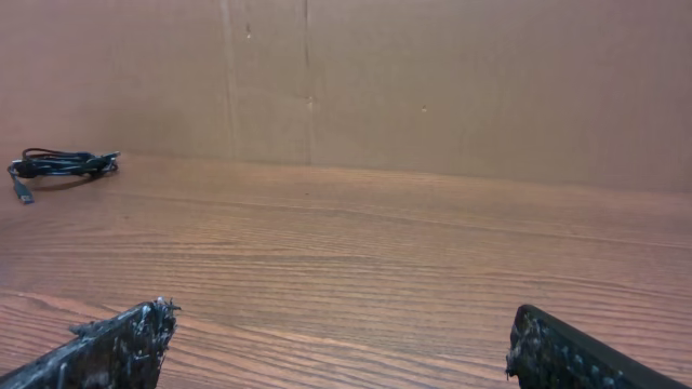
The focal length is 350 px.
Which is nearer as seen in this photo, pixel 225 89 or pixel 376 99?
pixel 376 99

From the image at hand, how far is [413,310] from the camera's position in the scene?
0.328 m

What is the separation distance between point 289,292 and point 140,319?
27.8cm

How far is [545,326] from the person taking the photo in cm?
8.2

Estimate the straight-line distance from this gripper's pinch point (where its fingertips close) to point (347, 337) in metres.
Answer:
0.226

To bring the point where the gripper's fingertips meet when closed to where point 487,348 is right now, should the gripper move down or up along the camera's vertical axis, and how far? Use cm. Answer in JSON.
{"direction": "down", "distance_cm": 9.5}

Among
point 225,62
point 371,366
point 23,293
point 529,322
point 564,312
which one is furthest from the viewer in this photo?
point 225,62

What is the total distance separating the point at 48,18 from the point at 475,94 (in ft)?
2.460

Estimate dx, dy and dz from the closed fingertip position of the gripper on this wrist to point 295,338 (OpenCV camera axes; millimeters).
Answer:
(-40, 91, 206)

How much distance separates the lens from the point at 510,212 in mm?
488

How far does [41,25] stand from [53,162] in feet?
0.897

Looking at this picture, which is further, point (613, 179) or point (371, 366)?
point (613, 179)

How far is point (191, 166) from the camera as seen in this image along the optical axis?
0.638 m

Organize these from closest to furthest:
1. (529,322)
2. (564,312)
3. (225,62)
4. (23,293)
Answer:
(529,322) → (564,312) → (23,293) → (225,62)

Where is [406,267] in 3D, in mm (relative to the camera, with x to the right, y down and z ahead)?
(69, 82, 384)

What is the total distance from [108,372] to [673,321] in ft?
1.418

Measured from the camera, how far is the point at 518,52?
50.7 cm

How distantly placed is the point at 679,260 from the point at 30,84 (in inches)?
42.18

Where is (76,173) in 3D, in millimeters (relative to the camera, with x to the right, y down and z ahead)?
(-440, -32, 573)

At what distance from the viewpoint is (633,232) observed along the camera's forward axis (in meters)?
0.442

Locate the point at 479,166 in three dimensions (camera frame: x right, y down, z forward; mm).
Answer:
(228, -43, 585)

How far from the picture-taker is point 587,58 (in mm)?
492

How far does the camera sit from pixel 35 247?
16.47 inches

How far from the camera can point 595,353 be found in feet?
0.221

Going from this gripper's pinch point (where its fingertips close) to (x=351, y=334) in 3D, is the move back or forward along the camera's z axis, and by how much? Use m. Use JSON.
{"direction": "forward", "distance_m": 0.209}

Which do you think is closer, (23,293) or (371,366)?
(371,366)

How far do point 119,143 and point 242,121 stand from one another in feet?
0.912
